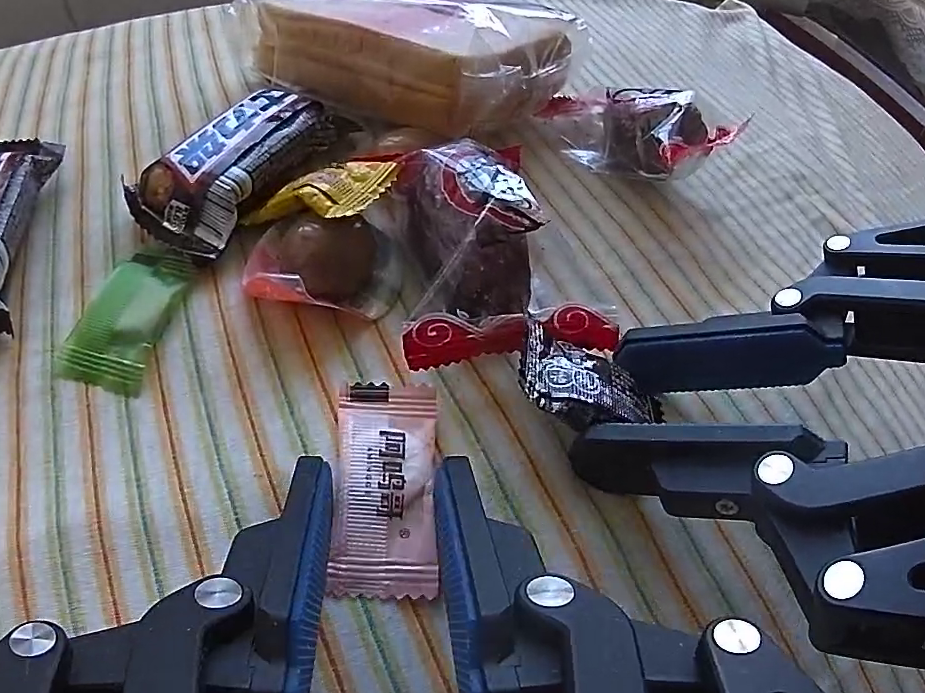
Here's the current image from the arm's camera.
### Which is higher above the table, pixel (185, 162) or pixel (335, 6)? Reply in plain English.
Pixel (335, 6) is higher.

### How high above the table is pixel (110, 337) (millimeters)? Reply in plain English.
Its height is 0 millimetres.

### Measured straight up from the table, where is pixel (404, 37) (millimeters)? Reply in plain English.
Its height is 42 millimetres.

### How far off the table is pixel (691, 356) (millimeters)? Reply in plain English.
Its height is 21 millimetres.

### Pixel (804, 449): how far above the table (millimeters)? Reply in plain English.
Its height is 42 millimetres.

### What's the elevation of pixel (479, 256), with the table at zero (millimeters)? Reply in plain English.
It's 24 millimetres up.

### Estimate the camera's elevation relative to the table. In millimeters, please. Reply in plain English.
It's 121 millimetres up.

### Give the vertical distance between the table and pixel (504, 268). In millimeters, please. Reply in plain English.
Its height is 21 millimetres.

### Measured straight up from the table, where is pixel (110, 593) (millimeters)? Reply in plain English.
Its height is 0 millimetres.

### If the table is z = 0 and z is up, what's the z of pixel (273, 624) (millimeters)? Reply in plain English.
Its height is 37 millimetres.

